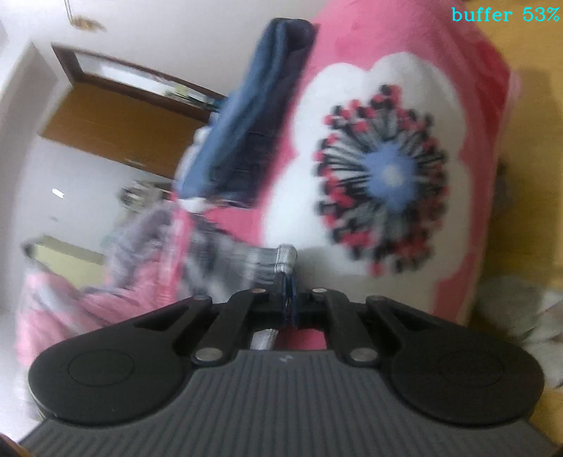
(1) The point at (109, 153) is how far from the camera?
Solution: 214.0 cm
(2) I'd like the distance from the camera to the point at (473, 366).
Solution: 4.5 cm
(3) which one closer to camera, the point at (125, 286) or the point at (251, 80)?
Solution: the point at (251, 80)
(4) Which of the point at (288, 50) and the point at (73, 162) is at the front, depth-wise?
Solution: the point at (288, 50)
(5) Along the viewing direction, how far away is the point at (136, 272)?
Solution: 84.4 cm
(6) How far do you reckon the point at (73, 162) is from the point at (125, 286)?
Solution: 226.2 cm
